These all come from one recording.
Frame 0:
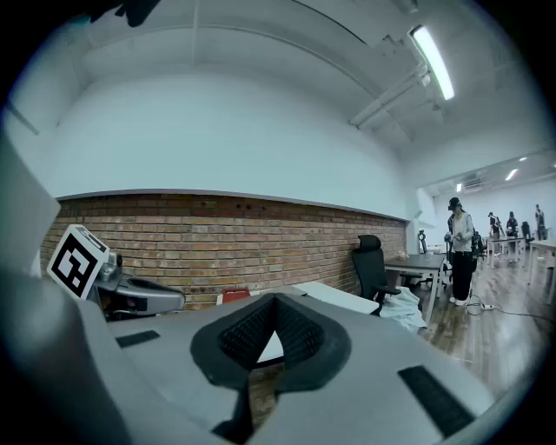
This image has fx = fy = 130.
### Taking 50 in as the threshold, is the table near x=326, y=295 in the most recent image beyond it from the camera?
No.

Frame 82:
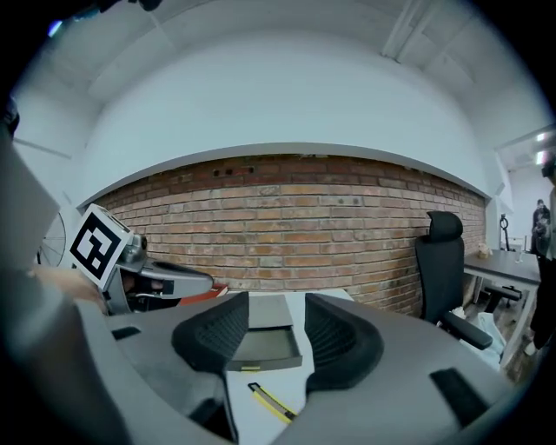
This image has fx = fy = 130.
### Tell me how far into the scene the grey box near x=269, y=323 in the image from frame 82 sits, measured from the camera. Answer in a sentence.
By my estimate, the grey box near x=269, y=323 in the image from frame 82 is 12.9 in from the camera.

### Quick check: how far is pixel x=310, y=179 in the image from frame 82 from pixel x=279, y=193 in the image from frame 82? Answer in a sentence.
Measured point to point, pixel x=310, y=179 in the image from frame 82 and pixel x=279, y=193 in the image from frame 82 are 6.6 in apart.

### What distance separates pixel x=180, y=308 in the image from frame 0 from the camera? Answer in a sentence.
Pixel x=180, y=308 in the image from frame 0 appears at a camera distance of 6.1 in.

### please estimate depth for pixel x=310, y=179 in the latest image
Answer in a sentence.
The distance from the camera to pixel x=310, y=179 in the latest image is 24.1 in.

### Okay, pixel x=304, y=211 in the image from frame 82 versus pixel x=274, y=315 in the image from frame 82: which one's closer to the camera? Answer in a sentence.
Between pixel x=304, y=211 in the image from frame 82 and pixel x=274, y=315 in the image from frame 82, the one closer to the camera is pixel x=274, y=315 in the image from frame 82.

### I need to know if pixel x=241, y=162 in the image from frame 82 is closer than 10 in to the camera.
No.

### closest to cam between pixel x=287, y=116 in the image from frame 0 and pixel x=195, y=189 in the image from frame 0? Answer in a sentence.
Between pixel x=195, y=189 in the image from frame 0 and pixel x=287, y=116 in the image from frame 0, the nearer to the camera turns out to be pixel x=195, y=189 in the image from frame 0.

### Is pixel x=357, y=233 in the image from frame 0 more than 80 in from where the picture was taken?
No.

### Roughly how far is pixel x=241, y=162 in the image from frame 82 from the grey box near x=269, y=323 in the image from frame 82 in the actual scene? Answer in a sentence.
As the crow flies, pixel x=241, y=162 in the image from frame 82 to the grey box near x=269, y=323 in the image from frame 82 is 27.5 in.

